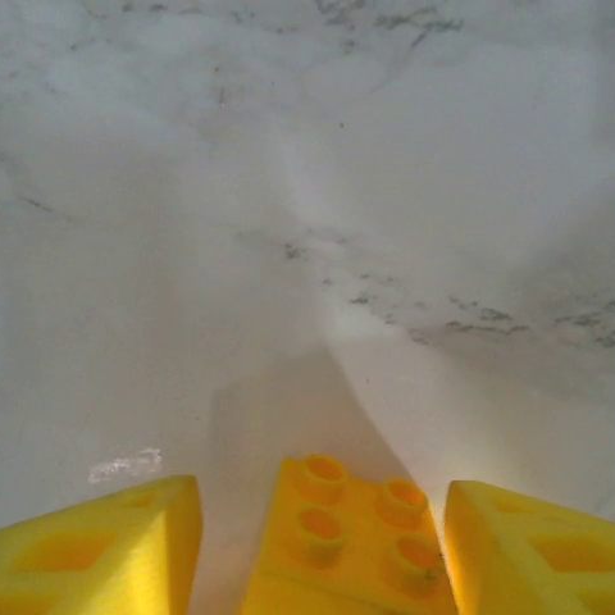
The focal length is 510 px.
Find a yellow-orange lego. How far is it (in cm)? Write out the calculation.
Pixel: (347, 538)
Edge pixels: (263, 534), (436, 534)
Apparent span = 436 − 263 = 173 px
Physical span ≈ 3.1 cm
Distance from the camera = focal length × physical span / apparent span = 510 × 3.1 / 173 = 9.1 cm
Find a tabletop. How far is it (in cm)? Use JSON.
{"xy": [424, 192], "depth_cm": 8.9}
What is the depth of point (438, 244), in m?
0.091
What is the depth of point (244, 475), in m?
0.104
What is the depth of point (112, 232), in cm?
9.3
